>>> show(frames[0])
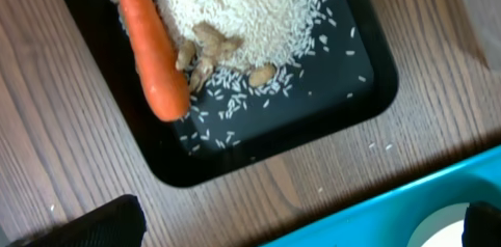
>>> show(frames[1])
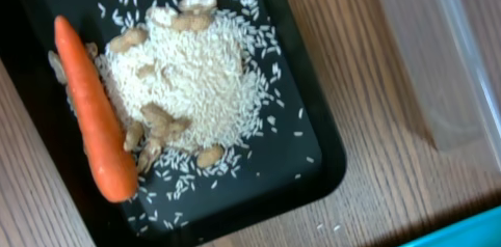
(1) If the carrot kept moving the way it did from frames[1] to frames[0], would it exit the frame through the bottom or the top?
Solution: The top.
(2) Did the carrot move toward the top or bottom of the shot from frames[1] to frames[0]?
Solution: Top.
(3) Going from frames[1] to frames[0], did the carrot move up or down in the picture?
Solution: Up.
